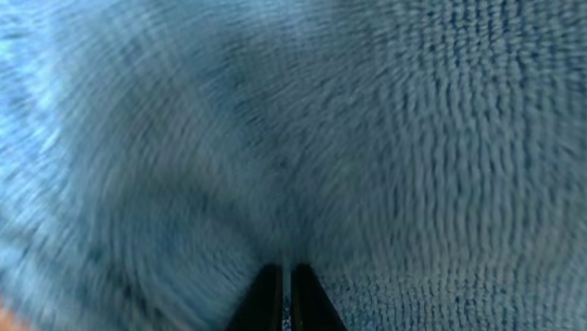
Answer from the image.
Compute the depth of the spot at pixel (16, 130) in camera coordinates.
Somewhere near 10.2 cm.
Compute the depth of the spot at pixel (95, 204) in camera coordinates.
Somewhere near 10.5 cm.
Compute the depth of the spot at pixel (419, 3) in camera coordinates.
Somewhere near 8.4 cm.
